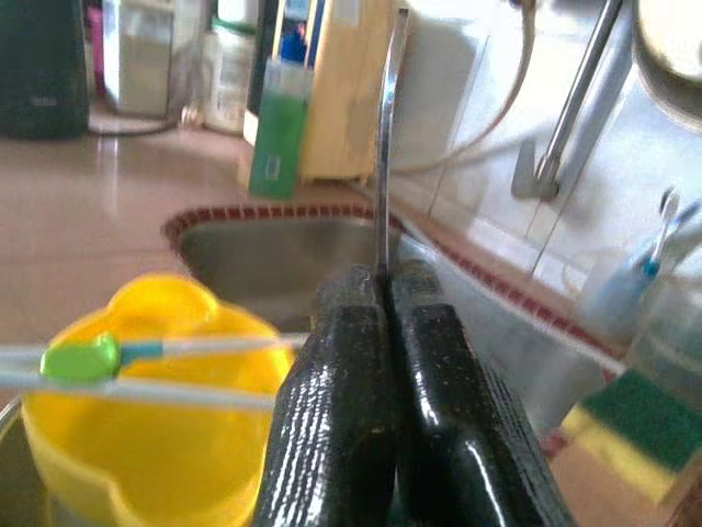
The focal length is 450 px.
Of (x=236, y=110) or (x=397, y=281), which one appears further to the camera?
(x=236, y=110)

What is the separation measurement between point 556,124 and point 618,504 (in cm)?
42.4

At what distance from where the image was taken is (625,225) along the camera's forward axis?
0.494 meters

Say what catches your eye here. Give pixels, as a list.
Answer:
- thin metal utensil (388,132)

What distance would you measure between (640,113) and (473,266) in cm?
24.5

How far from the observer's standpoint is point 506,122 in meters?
0.591

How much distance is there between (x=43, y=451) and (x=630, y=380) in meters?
0.387

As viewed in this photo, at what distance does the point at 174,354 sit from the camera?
0.196m

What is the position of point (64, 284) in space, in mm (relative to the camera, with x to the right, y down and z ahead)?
(-218, 19, 333)

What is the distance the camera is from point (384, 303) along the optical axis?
0.084m

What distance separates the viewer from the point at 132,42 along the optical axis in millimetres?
766

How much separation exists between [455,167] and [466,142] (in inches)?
1.54

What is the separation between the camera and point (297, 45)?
1.760ft

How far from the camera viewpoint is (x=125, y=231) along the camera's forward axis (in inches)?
16.82

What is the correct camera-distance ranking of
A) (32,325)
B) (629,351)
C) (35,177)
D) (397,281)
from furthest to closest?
(35,177), (629,351), (32,325), (397,281)

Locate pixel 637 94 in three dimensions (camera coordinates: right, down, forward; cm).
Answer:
(30.8, -17.7, 47.4)

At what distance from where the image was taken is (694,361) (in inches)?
13.84

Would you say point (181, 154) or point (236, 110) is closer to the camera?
point (181, 154)
